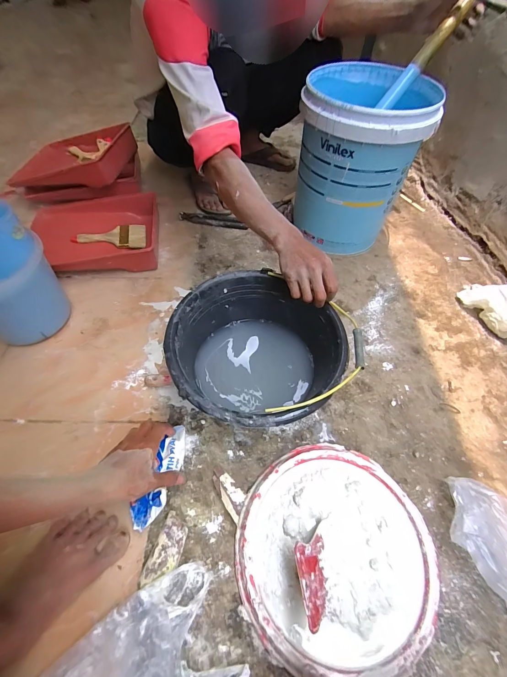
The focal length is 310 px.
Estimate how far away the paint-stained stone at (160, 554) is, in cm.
47.7
